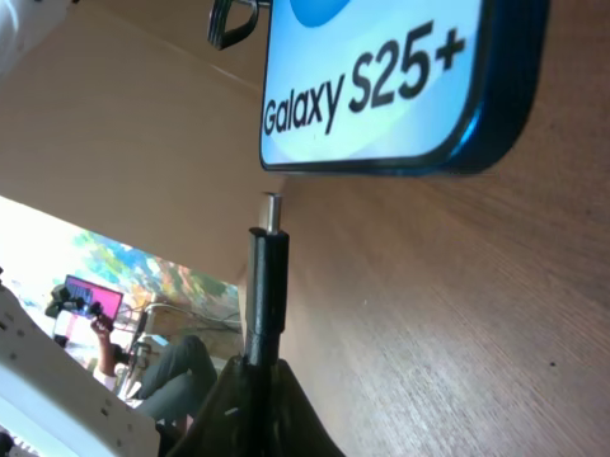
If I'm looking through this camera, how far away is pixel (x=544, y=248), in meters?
0.267 m

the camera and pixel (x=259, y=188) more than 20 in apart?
Yes

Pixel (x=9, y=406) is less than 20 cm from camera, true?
No

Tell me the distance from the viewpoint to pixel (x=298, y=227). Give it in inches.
26.2 in

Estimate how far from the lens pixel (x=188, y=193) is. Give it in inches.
31.3 in

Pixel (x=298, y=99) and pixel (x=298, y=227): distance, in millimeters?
578 mm

